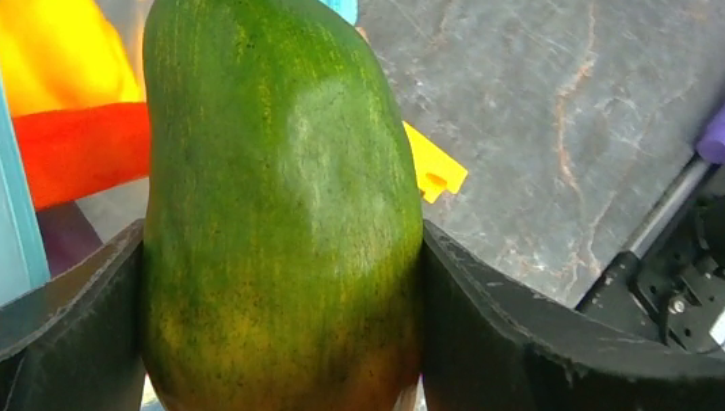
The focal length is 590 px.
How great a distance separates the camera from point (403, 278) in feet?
0.385

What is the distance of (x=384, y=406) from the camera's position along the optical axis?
11.6 cm

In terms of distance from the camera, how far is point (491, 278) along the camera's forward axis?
0.107 meters

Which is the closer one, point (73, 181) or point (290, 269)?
point (290, 269)

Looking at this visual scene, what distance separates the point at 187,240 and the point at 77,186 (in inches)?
4.80

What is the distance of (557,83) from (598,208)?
0.340 feet

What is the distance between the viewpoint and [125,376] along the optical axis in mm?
108

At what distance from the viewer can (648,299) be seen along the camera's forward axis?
0.462m

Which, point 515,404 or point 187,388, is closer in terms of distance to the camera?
point 515,404

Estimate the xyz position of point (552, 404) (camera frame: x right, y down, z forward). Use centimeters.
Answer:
(2.1, 2.3, 7.2)

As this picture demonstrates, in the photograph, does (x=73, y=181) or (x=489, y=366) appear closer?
(x=489, y=366)

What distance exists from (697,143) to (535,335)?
1.729ft

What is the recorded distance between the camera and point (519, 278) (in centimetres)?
42.7

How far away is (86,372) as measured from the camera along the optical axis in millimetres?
87

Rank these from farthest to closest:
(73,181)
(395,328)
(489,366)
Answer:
(73,181)
(395,328)
(489,366)

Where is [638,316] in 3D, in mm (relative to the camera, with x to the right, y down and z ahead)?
(201, 80, 464)

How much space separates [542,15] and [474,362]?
1.504 feet

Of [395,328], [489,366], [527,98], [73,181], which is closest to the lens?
[489,366]

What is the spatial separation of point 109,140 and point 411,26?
290mm

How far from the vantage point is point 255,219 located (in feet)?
0.342

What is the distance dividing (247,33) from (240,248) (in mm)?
41

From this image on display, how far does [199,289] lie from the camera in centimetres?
10.6

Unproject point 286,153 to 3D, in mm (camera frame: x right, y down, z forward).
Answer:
(-14, -9, 104)
